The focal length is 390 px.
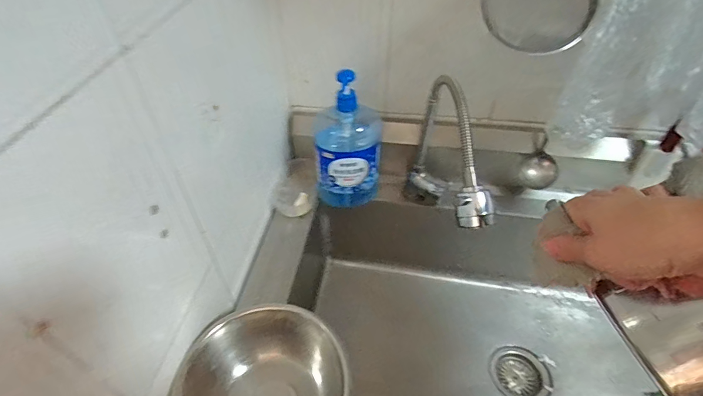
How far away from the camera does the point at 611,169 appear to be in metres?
0.741

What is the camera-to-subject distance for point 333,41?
0.698 metres

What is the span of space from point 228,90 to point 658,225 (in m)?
0.481

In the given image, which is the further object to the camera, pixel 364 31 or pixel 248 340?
pixel 364 31

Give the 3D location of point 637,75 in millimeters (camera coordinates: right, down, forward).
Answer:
(335, -144, 484)

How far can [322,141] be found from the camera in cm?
69.6

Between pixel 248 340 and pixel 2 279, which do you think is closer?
pixel 2 279

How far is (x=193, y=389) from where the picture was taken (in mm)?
456

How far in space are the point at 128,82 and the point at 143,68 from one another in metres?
0.024

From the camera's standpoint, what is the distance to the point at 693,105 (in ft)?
1.662

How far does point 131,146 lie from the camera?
1.130 ft

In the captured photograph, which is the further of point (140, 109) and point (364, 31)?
point (364, 31)

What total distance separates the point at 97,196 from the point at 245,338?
11.74 inches

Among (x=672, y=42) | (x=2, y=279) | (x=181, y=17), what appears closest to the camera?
(x=2, y=279)

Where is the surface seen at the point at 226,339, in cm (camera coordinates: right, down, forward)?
(-16.9, 19.0, 50.6)

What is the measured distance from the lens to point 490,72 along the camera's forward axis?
68.3cm

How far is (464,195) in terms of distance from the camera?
20.07 inches

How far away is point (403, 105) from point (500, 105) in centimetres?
17.4

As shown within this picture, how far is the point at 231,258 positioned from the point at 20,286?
13.72 inches

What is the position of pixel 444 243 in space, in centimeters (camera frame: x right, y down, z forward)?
(21.4, 10.6, 92.6)

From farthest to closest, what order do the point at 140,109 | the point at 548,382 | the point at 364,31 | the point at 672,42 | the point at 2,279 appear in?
the point at 548,382
the point at 364,31
the point at 672,42
the point at 140,109
the point at 2,279

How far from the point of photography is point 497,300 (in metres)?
0.862

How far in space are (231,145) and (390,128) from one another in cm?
35.4
